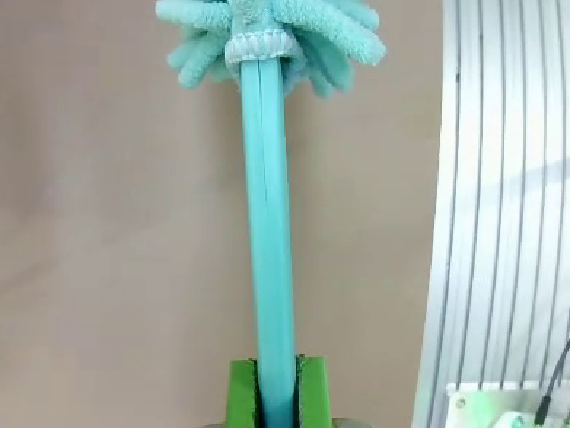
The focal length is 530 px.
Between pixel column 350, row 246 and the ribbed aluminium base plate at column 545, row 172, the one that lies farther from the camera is the ribbed aluminium base plate at column 545, row 172.
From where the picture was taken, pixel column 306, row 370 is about 0.133m away.
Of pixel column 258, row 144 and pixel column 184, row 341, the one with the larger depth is pixel column 184, row 341.
